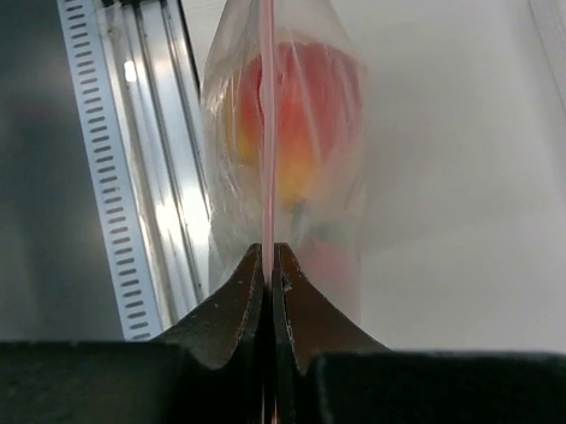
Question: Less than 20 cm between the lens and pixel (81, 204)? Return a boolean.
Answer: False

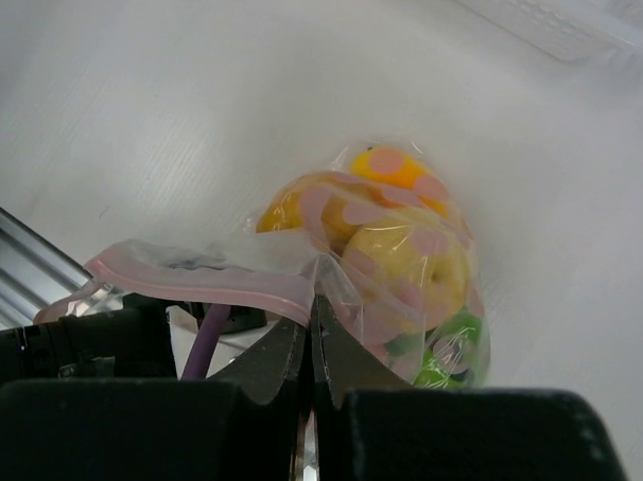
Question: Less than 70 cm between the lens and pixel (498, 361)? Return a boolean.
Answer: True

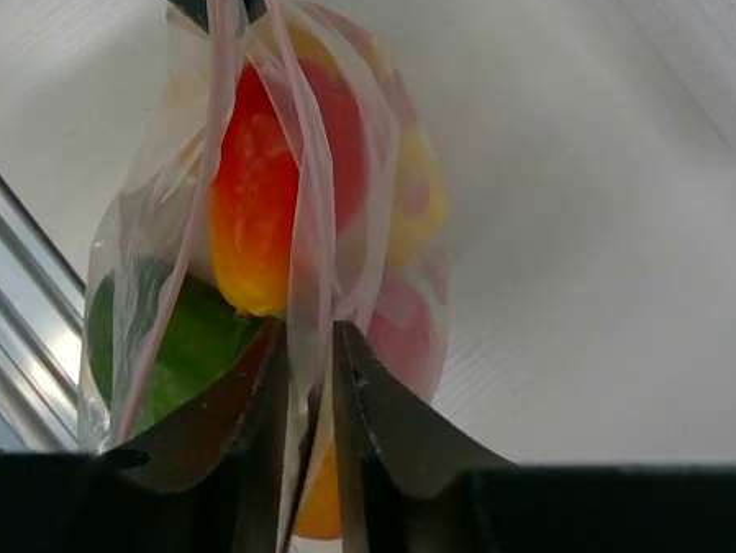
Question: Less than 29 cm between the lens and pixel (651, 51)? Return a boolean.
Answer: False

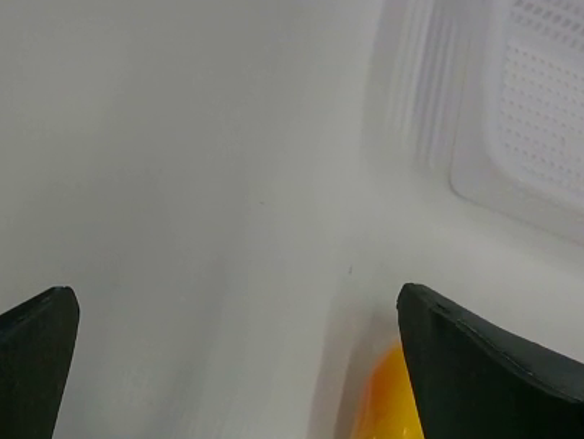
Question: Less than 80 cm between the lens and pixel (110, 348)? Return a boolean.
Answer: True

